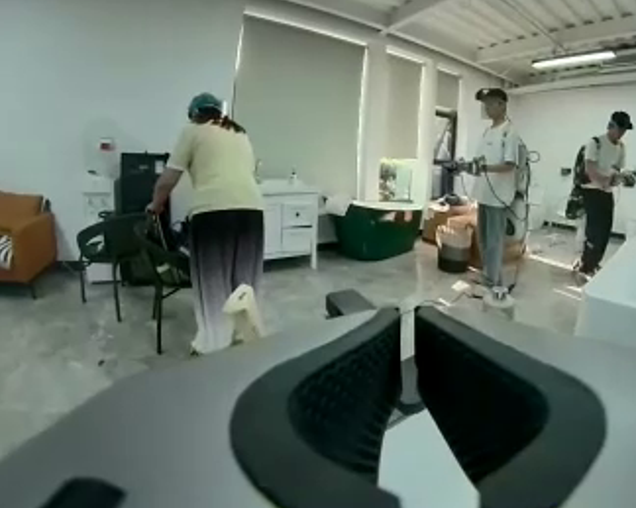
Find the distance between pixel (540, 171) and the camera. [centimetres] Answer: 401.6 centimetres.
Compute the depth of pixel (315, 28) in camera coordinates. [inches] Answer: 107.1 inches.
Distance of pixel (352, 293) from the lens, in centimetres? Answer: 38.8 centimetres.
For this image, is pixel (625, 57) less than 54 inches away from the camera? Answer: No.
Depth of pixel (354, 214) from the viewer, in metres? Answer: 2.909 metres.
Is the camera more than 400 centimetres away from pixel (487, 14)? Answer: No.
